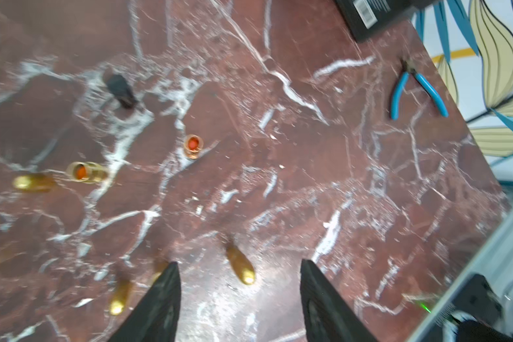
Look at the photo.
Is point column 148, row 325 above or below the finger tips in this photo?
Below
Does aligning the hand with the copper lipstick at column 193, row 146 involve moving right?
Nope
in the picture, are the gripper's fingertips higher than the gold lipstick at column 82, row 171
Nope
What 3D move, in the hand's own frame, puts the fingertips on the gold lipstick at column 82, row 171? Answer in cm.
Left: 14.3 cm, down: 2.0 cm and forward: 10.5 cm
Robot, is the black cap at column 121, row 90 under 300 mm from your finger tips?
Yep
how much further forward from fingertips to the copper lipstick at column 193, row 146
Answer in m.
0.134 m
